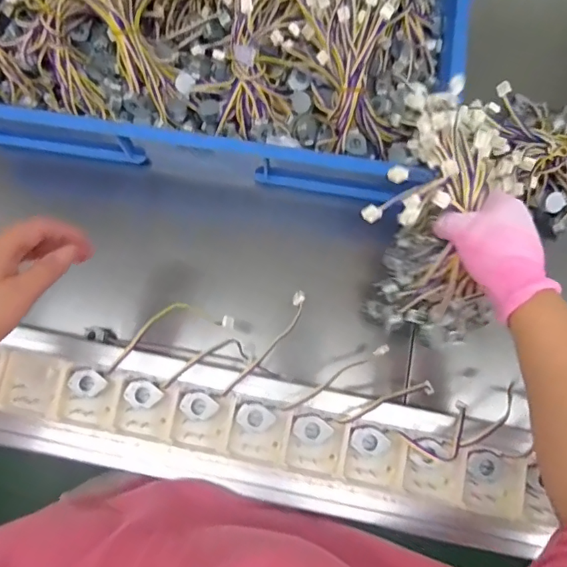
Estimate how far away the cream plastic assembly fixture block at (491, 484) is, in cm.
40.3
